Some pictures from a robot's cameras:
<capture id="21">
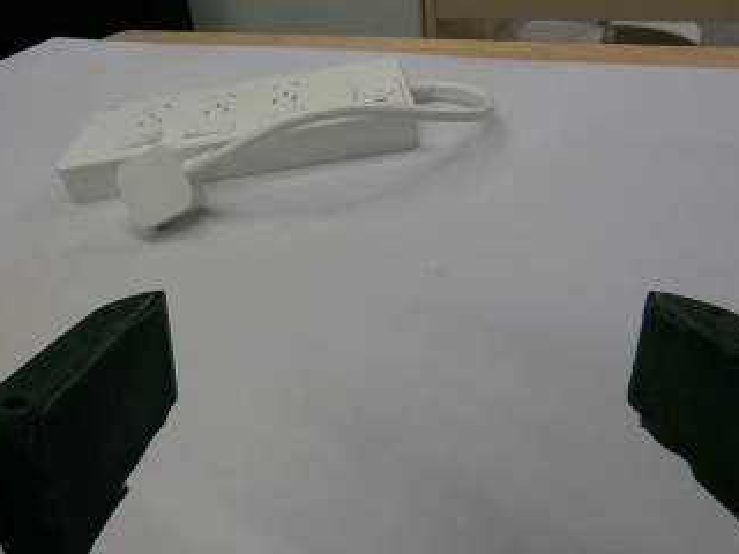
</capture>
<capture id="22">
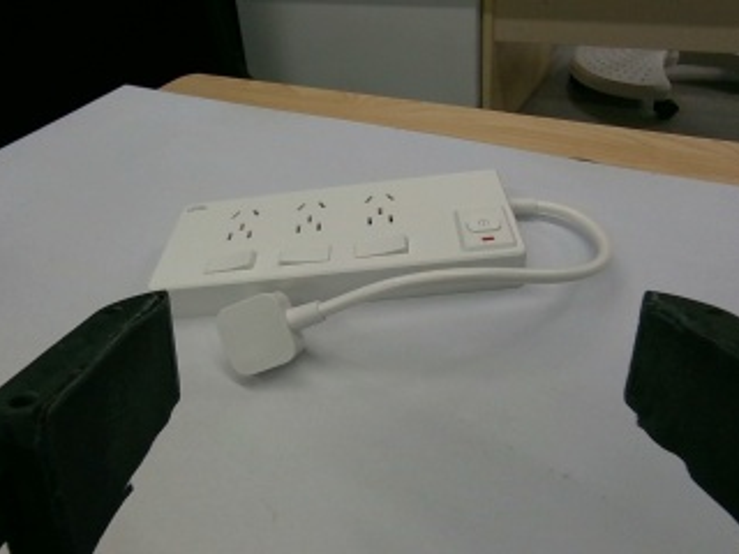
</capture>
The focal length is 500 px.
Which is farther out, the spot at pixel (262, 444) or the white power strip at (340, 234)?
white power strip at (340, 234)

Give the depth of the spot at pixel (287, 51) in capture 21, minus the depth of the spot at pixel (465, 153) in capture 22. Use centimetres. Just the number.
6.2

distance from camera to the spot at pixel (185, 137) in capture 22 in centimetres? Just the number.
48.9

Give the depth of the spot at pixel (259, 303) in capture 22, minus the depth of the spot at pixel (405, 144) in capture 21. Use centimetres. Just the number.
-4.9

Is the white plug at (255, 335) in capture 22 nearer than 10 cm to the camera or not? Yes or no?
no

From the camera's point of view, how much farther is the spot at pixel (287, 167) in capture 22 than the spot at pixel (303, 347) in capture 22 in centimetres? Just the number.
14.9

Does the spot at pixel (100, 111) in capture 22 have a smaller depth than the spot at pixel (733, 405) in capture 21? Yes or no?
no

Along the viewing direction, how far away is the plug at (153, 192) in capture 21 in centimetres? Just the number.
25.1

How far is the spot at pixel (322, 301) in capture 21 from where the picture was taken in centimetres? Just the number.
20.8

